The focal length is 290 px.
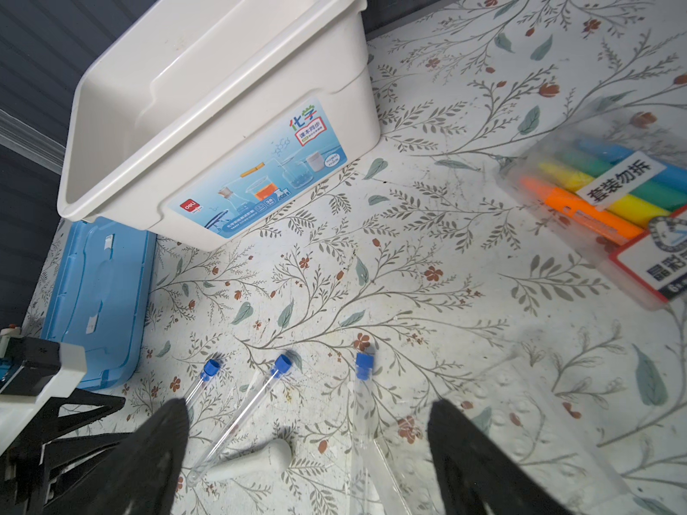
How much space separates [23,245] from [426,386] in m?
0.836

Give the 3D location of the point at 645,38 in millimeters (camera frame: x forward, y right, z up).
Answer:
(289, 265, 182)

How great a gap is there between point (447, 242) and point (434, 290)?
0.045m

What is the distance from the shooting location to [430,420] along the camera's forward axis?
104 millimetres

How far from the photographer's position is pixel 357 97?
10.60 inches

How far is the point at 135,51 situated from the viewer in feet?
1.067

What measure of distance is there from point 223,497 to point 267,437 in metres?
0.072

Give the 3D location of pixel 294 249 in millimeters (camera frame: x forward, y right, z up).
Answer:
(344, -61, 9)

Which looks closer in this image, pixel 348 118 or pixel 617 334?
pixel 617 334

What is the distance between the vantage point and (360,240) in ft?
1.045

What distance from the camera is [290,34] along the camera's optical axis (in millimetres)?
190

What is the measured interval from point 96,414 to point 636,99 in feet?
1.939

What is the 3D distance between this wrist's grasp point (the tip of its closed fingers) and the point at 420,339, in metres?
0.192

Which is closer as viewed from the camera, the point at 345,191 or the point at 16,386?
the point at 16,386

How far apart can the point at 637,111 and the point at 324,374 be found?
34.5 centimetres

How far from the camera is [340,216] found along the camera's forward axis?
33.7 centimetres

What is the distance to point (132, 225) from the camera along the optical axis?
277 millimetres

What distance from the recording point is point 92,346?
405mm

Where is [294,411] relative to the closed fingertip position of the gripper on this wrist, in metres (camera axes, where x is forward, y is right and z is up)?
(0.190, -0.037, -0.094)

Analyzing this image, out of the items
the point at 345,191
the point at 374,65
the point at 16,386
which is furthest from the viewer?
the point at 374,65

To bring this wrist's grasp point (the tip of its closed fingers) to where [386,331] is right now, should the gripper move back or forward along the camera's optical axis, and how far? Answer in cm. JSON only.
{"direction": "forward", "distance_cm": 18.6}

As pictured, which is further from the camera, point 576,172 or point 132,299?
point 132,299

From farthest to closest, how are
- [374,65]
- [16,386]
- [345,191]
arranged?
[374,65], [345,191], [16,386]

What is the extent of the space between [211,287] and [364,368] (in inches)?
9.01

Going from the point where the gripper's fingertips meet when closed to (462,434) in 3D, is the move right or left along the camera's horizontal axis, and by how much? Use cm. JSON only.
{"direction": "right", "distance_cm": 4.5}

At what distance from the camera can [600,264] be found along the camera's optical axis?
9.49 inches

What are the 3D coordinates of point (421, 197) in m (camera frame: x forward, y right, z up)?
(0.311, 0.078, 0.059)
